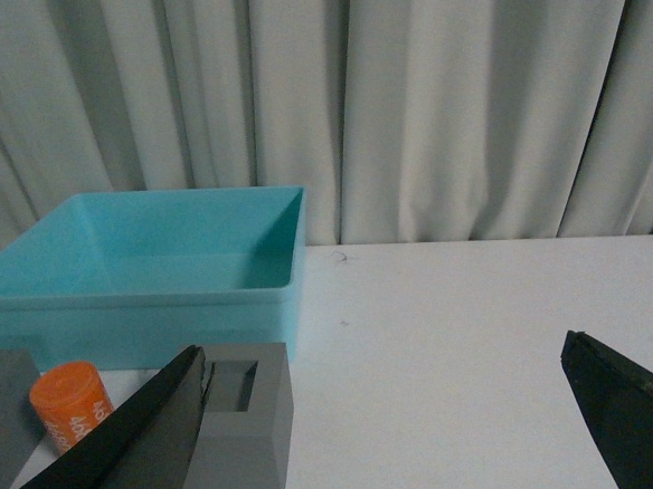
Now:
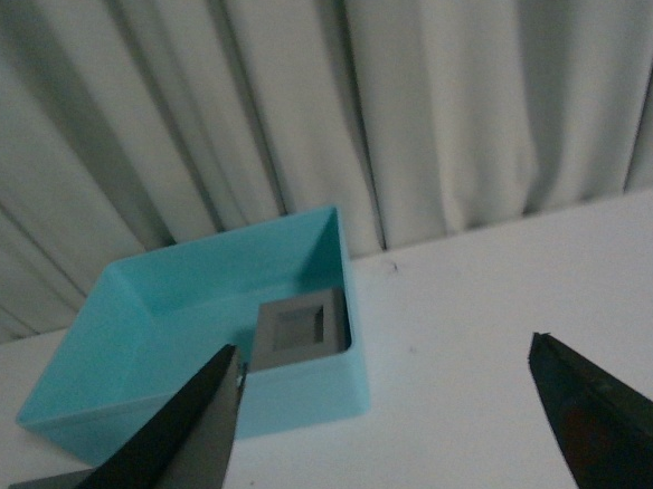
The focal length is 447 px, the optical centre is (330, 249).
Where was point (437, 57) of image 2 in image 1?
[418, 72]
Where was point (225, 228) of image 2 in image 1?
[195, 186]
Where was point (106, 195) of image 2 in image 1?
[91, 128]
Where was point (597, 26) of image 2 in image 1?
[552, 79]
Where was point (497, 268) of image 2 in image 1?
[435, 276]
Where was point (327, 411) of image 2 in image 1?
hidden
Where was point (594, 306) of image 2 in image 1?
[512, 319]
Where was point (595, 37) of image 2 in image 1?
[549, 88]
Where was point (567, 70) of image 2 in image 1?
[524, 112]
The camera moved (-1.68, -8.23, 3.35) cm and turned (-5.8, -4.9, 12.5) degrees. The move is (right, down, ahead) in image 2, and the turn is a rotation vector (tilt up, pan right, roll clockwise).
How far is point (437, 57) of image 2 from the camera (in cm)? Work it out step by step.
Same point in image 1: (418, 72)
Lens distortion: small
With the camera's turn undone = (418, 72) rotated by (5.8, 4.9, -12.5) degrees = (415, -7)
Disparity in y = -7 − 57 = -64 px
Pixels from centre = -7 − 249 = -256 px
Depth = (focal length × move down − pixels from centre × move ahead) / disparity = (447 × (-8.23) − (-256) × 3.35) / (-64) = (-3678.81 − (-857.6)) / (-64) = -2821.21 / (-64) = 44.1 cm
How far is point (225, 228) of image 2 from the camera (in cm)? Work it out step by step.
Same point in image 1: (195, 186)
Lens distortion: small
With the camera's turn undone = (195, 186) rotated by (5.8, 4.9, -12.5) degrees = (219, 168)
Disparity in y = 168 − 228 = -60 px
Pixels from centre = 168 − 249 = -81 px
Depth = (focal length × move down − pixels from centre × move ahead) / disparity = (447 × (-8.23) − (-81) × 3.35) / (-60) = (-3678.81 − (-271.35)) / (-60) = -3407.46 / (-60) = 56.8 cm
